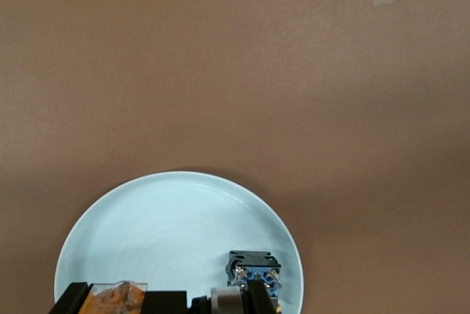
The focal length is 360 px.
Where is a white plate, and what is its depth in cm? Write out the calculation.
Pixel: (165, 229)
Endpoints: (71, 231), (296, 249)
Span in the image = √((296 - 71)² + (249 - 231)²) = 226 px
True span ≈ 16.5 cm
Depth = focal length × true span / span in the image = 360 × 16.5 / 226 = 26.3 cm
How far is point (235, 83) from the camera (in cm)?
26.7
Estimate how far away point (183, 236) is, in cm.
28.0
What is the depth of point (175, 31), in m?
0.260
